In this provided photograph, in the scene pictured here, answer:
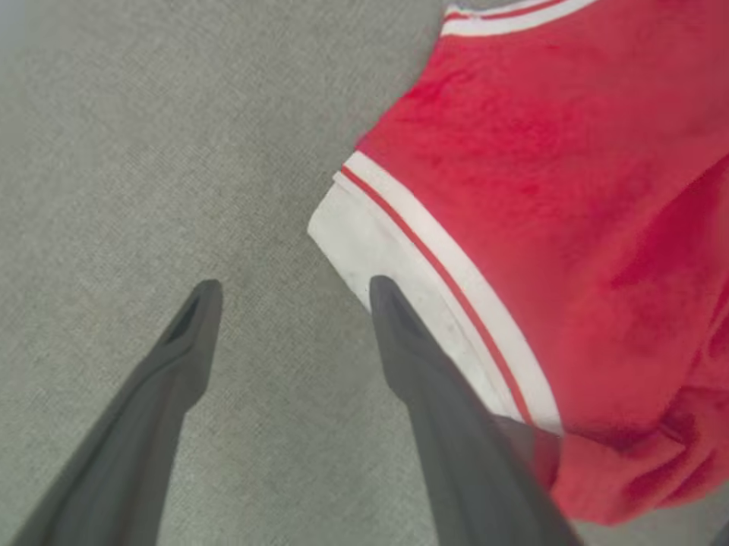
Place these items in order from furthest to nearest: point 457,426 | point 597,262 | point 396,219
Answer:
point 396,219
point 597,262
point 457,426

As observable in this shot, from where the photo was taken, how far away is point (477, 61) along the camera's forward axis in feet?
0.565

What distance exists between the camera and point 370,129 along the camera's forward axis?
17.8cm

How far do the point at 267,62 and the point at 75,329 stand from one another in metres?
0.170

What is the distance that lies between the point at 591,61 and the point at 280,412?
218 millimetres

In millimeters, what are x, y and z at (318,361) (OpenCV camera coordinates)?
(-22, 42, 178)

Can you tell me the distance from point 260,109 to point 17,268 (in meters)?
0.158

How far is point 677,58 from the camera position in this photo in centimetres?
17.3

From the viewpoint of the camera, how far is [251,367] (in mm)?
176

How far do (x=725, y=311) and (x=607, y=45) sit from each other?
128mm

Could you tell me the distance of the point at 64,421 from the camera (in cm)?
17.3

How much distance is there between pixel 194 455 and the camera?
0.575 ft

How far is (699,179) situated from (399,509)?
182mm

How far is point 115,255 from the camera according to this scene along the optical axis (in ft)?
0.573

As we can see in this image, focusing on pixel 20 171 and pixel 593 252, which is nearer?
pixel 593 252

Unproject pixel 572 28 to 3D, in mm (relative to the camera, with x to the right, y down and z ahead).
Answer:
(98, -115, 179)

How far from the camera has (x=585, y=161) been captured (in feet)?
0.512

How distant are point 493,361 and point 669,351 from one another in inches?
2.13

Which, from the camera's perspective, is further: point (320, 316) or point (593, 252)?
point (320, 316)

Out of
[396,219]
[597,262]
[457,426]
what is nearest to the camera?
[457,426]

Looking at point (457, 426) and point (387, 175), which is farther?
point (387, 175)

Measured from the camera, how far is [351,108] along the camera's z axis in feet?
0.586

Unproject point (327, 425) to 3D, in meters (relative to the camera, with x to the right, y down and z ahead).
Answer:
(-0.018, 0.073, 0.178)
